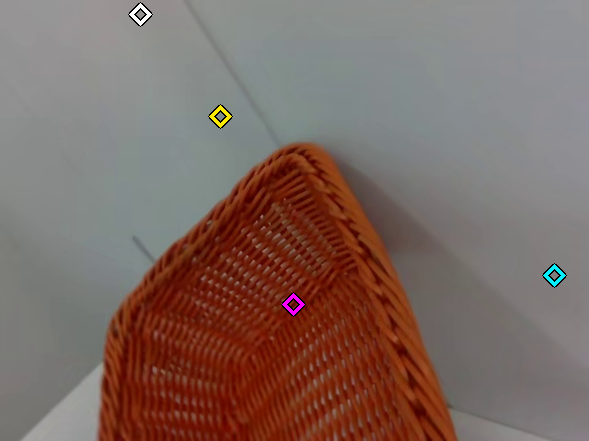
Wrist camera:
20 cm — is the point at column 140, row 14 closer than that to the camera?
No.
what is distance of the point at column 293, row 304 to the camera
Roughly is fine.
45 cm.
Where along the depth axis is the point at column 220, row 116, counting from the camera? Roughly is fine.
37 cm.
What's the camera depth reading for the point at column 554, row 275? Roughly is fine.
27 cm.
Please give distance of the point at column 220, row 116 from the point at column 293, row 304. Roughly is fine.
17 cm.
